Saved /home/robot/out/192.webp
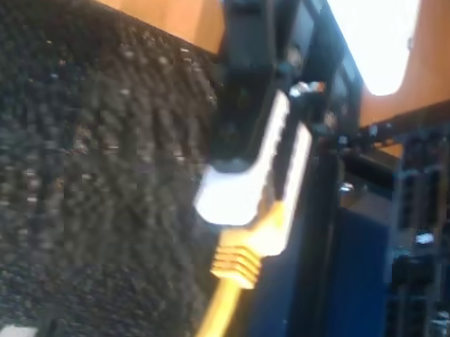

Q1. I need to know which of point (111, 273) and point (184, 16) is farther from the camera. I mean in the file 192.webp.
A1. point (184, 16)

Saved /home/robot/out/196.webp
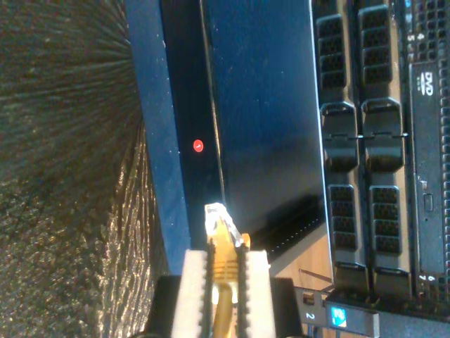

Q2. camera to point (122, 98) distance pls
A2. 11.1 inches

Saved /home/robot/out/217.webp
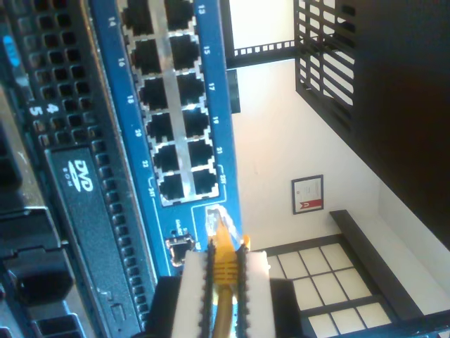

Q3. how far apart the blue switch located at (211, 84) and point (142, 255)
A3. 3.1 inches

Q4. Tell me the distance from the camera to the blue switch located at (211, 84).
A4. 6.4 inches

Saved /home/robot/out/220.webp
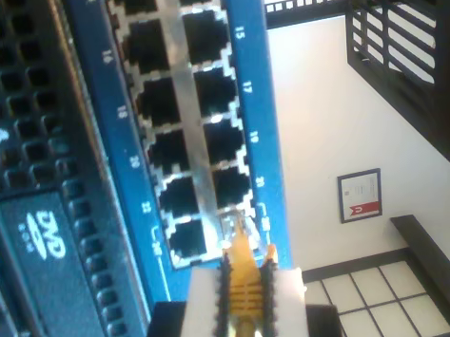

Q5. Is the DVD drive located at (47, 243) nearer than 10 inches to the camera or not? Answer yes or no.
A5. yes

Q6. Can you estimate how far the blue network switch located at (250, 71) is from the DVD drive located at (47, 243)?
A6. 2.5 inches

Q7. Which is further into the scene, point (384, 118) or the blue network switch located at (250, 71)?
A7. point (384, 118)

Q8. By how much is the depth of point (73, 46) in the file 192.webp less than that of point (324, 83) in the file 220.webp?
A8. 99.1 inches

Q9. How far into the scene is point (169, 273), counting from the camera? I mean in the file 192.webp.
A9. 23.0 inches

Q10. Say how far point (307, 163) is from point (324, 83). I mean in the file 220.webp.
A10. 20.7 inches

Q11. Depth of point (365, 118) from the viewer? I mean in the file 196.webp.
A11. 10.9 inches

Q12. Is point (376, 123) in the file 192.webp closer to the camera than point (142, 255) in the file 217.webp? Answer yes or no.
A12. no

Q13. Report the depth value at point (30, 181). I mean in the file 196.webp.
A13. 8.9 inches

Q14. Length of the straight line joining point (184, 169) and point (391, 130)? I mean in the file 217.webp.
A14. 9.2 inches

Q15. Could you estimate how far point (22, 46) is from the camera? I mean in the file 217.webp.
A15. 5.3 inches

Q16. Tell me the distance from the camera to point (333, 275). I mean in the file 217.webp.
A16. 140.5 inches

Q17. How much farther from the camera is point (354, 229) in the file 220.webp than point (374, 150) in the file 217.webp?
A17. 135.0 inches

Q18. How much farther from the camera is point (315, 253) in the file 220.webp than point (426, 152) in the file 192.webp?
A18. 129.1 inches

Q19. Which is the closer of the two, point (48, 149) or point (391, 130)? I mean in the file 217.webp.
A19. point (48, 149)

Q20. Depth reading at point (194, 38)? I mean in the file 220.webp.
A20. 5.3 inches

